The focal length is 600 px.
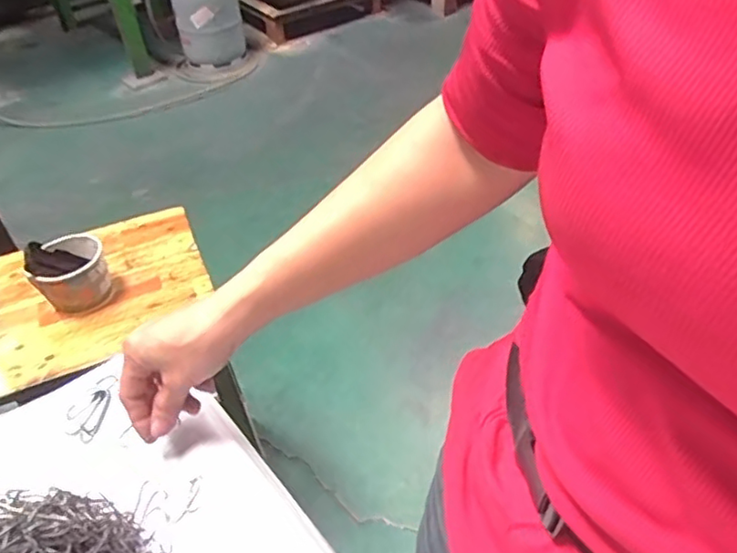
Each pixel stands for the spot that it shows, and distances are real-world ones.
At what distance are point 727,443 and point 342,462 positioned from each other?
1295 mm

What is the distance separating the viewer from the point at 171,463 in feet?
1.532

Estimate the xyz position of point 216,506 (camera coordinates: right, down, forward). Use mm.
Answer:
(-111, 168, 442)

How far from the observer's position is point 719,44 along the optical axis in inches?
5.93

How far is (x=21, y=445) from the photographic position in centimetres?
48.2

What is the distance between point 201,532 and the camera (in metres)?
0.424

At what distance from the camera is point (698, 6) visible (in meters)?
0.154

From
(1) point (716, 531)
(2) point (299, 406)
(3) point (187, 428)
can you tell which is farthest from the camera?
(2) point (299, 406)

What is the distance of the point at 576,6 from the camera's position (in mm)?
198

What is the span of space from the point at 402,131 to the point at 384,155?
2.0cm

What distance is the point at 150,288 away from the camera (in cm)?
89.1

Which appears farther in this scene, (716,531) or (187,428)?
(187,428)

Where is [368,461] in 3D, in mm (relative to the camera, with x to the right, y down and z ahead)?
(-1, 434, 1421)

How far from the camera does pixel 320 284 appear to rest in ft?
1.406

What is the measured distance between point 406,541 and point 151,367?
1.001 meters

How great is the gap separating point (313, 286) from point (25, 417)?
0.281m

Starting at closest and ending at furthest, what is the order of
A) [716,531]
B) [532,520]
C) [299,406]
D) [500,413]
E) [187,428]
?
[716,531], [532,520], [500,413], [187,428], [299,406]

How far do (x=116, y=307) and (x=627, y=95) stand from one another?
0.819m

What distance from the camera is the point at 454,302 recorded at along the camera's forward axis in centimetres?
180.4

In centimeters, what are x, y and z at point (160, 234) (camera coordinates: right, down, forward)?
(-34.2, -7.0, 99.7)

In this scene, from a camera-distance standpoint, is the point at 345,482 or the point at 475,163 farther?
the point at 345,482

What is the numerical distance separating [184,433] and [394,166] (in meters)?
0.265

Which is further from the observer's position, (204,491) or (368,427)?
(368,427)
